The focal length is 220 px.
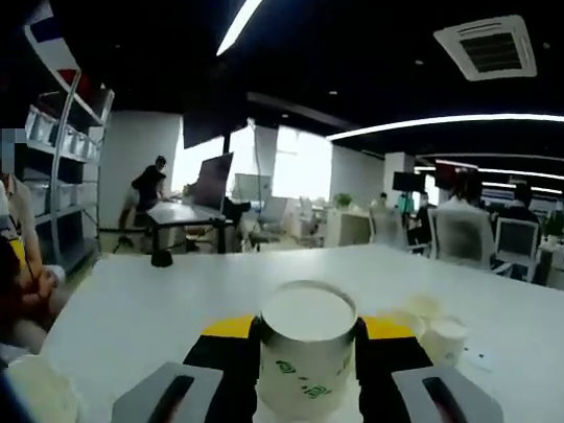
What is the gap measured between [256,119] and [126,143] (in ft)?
10.242

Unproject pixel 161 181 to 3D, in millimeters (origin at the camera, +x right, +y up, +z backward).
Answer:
(-2176, 550, -3535)

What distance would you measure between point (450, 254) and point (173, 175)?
4929mm

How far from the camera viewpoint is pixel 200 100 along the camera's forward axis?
915 millimetres

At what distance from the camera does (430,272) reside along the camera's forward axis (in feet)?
2.020

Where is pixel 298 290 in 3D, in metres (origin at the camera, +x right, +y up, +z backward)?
(0.009, -0.044, -0.118)

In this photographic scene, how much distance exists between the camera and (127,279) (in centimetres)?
42.3

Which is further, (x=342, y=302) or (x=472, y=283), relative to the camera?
(x=472, y=283)

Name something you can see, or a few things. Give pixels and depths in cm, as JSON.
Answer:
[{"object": "paper cup", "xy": [306, 359], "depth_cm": 8.4}]

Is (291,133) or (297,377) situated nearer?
(297,377)

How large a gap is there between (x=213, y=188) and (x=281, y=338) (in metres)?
0.873

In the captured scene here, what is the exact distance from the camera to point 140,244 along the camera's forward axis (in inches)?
129.17

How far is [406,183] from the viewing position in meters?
3.629

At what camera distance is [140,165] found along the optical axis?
4.010 meters

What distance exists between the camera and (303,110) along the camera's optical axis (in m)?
4.230

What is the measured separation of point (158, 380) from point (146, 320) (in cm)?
33.6

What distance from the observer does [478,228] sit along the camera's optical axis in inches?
32.48
